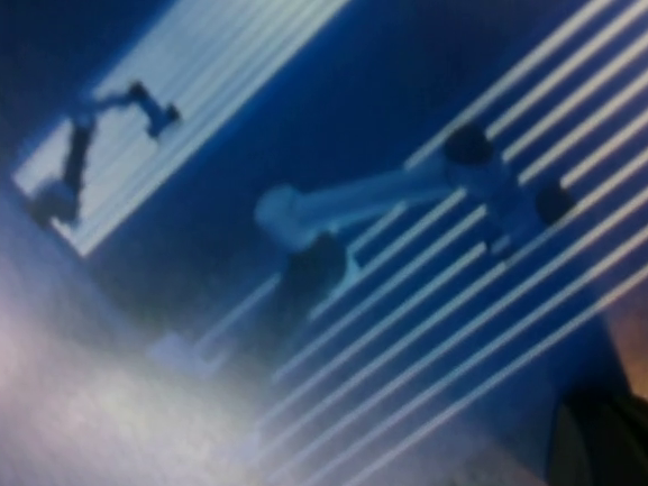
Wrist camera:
the printed page at pixel column 315, row 204 camera depth	0.103 m.
range to pixel column 568, row 173	0.100 m.
pixel column 518, row 134 depth value	0.099 m.
front-most of pixel column 444, row 471, pixel column 505, row 30	Pixel column 505, row 30.
